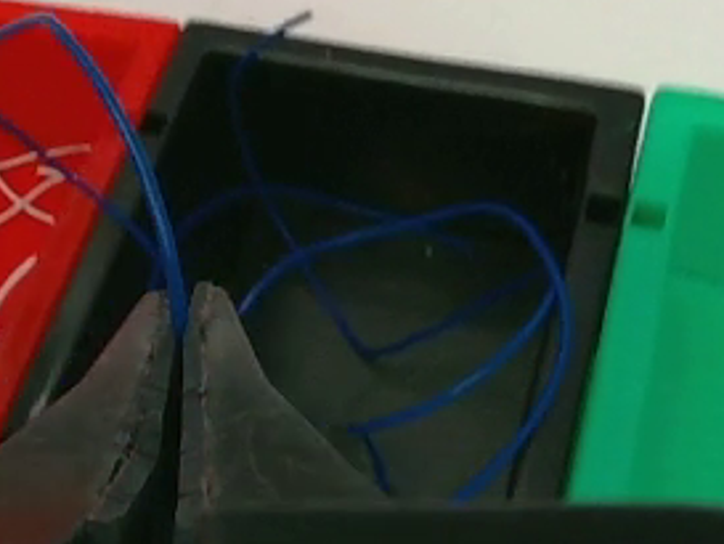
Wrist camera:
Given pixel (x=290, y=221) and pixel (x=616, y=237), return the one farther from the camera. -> Pixel (x=290, y=221) is the more distant one.
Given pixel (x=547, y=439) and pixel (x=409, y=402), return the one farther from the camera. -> Pixel (x=409, y=402) is the more distant one.
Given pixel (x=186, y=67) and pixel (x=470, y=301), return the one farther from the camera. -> Pixel (x=470, y=301) is the more distant one.
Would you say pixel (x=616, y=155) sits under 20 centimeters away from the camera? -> no
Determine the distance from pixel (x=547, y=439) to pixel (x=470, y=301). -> Estimated: 9.7 centimeters.
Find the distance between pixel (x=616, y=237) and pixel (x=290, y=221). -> The distance is about 12.1 centimeters.
